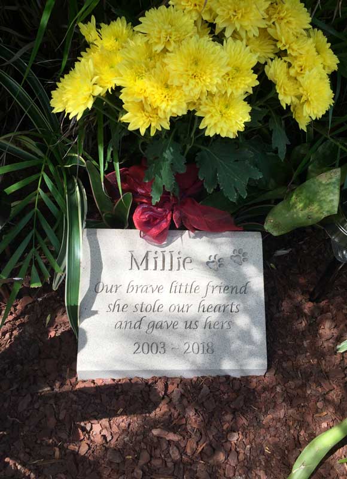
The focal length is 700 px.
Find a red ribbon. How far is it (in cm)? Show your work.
Location: (169, 205)
Opposite edges: (107, 184), (241, 229)
Span in the image = √((241 - 107)² + (229 - 184)²) = 141 px
True span ≈ 21.7 cm
Distance from the camera = focal length × true span / span in the image = 700 × 21.7 / 141 = 107.7 cm
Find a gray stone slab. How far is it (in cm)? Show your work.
Location: (170, 305)
Opposite edges: (81, 306), (264, 305)
Span in the image = √((264 - 81)² + (306 - 305)²) = 183 px
True span ≈ 27.9 cm
Distance from the camera = focal length × true span / span in the image = 700 × 27.9 / 183 = 106.7 cm
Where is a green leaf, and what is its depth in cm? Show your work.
Location: (73, 252)
Opposite edges: (73, 177), (76, 336)
Span in the image = √((76 - 73)² + (336 - 177)²) = 159 px
True span ≈ 23.4 cm
Distance from the camera = focal length × true span / span in the image = 700 × 23.4 / 159 = 103.0 cm
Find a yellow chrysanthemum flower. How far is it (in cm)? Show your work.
Location: (197, 66)
Opposite edges: (173, 84), (222, 47)
Span in the image = √((222 - 173)² + (84 - 47)²) = 61 px
True span ≈ 7.5 cm
Distance from the camera = focal length × true span / span in the image = 700 × 7.5 / 61 = 86.1 cm
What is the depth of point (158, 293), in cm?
106.8
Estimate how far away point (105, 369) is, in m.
1.045
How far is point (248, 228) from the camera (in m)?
1.115
